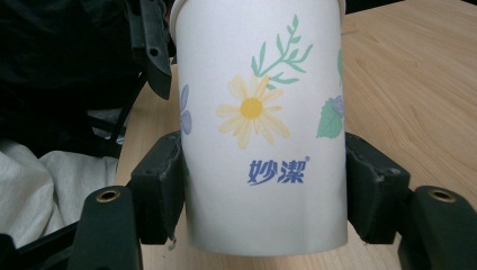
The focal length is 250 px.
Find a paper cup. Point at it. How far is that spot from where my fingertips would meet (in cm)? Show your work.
Where the fingertips would meet: at (257, 149), depth ≈ 11.2 cm
Paper cup: at (259, 47), depth ≈ 7.0 cm
Ahead = object depth - fingertip depth = 7.0 - 11.2 = -4.2 cm
Right of the fingertips ≈ -0.3 cm
Down from the fingertips ≈ -3.1 cm
Straight-line distance = √(ahead² + right² + down²) = √((-4.2)² + (-0.3)² + (-3.1)²) = 5.2 cm
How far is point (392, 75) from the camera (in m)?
0.325
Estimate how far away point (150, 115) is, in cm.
35.6
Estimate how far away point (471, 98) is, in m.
0.273
